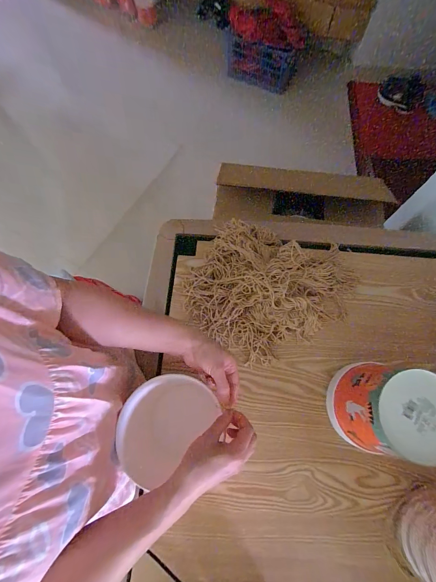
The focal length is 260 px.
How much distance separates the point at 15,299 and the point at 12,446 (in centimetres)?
14.1

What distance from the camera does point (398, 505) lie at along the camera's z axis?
0.448m

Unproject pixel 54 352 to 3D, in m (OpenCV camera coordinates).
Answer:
(-0.174, 0.068, 0.292)

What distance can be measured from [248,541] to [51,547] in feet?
1.189

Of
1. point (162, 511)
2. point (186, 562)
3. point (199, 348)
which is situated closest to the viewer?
point (162, 511)

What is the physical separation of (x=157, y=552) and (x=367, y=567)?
14.71 inches

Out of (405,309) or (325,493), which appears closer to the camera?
(325,493)

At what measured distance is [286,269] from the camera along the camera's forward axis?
540 millimetres

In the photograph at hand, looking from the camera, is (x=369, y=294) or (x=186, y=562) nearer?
(x=186, y=562)

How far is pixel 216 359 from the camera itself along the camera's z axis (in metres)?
0.392

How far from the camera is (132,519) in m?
0.293

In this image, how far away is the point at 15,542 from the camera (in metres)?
0.216

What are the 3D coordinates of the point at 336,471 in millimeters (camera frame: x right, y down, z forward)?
(233, 351, 471)

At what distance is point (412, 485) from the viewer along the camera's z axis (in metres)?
0.454

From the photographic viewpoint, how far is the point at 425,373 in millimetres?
369

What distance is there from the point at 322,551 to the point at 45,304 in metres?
0.607

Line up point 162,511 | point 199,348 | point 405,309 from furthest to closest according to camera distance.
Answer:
1. point 405,309
2. point 199,348
3. point 162,511

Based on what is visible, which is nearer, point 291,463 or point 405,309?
point 291,463

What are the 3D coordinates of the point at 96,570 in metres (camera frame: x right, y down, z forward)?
(-0.127, 0.301, 0.272)

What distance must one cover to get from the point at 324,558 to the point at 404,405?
1.067 feet

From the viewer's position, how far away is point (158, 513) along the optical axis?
0.294m

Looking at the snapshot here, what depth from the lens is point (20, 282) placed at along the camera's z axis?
0.981ft

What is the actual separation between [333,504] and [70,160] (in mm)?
781
